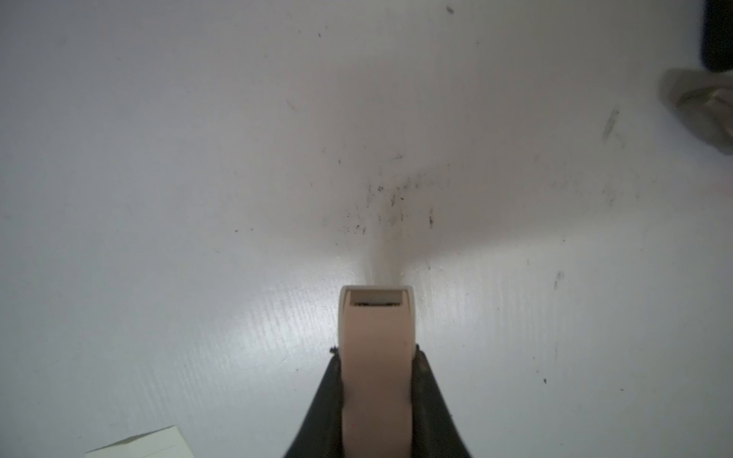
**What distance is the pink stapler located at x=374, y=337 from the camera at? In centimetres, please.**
About 7.6 cm.

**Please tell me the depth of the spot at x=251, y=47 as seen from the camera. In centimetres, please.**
About 12.5 cm.

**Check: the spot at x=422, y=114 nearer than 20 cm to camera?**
Yep.

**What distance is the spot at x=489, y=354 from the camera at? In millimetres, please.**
About 155 mm.

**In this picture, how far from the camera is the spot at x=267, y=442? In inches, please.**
About 6.6 in.

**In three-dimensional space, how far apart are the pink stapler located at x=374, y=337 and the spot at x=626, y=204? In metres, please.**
About 0.155 m.

